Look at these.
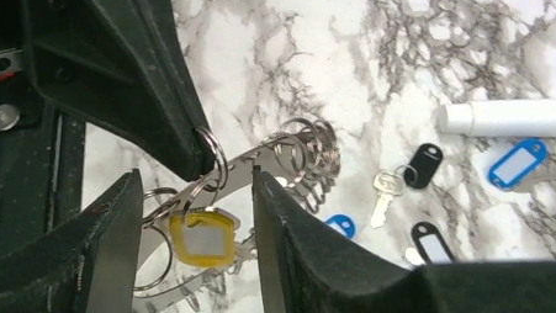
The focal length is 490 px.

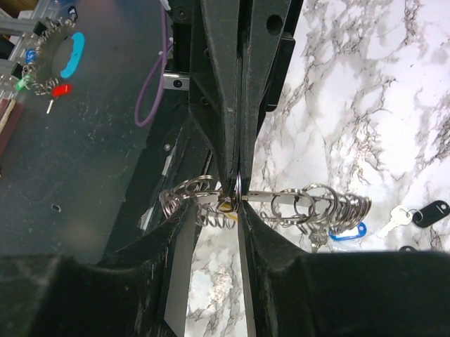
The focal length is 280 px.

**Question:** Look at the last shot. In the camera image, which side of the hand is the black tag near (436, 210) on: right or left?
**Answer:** right

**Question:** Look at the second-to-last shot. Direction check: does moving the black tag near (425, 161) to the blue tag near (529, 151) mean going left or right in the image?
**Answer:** right

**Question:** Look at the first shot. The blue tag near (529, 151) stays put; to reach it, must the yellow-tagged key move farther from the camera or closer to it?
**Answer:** farther

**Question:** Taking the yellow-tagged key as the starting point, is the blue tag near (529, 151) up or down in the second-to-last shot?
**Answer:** up

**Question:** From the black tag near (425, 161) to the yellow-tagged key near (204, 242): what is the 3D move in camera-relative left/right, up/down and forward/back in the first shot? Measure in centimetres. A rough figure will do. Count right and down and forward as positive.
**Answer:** -18, 1, -24

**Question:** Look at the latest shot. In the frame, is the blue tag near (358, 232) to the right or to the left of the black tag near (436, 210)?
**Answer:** left

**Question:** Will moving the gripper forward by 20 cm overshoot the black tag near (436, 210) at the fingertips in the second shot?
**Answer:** Yes.

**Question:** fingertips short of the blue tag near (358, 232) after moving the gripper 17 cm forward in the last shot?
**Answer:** No.

